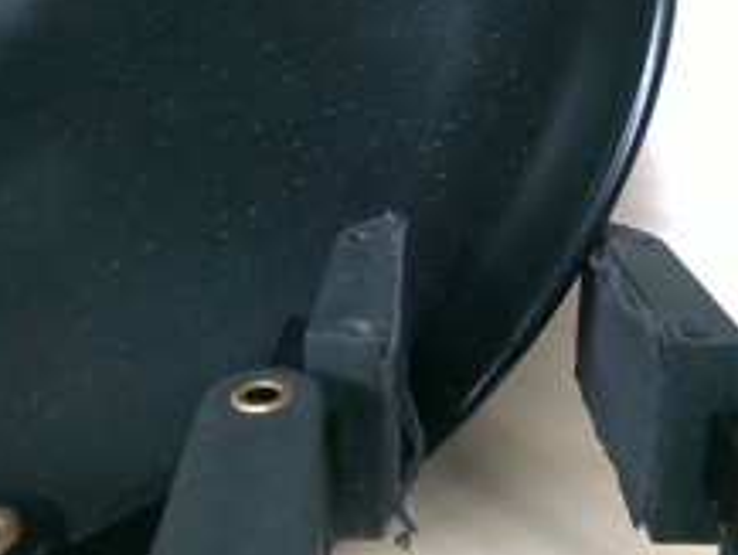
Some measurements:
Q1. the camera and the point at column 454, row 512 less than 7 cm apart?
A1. no

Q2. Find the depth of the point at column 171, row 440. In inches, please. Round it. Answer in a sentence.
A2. The estimated depth of the point at column 171, row 440 from the camera is 6 in.

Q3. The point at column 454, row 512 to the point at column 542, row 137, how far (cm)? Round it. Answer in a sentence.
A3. The point at column 454, row 512 and the point at column 542, row 137 are 8 cm apart.

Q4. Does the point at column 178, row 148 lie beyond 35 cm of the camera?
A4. no

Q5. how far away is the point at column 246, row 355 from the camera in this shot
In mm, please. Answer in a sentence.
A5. From the lens, the point at column 246, row 355 is about 154 mm away.

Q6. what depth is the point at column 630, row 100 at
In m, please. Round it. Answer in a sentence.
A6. Looking through the camera, the point at column 630, row 100 is about 0.09 m away.

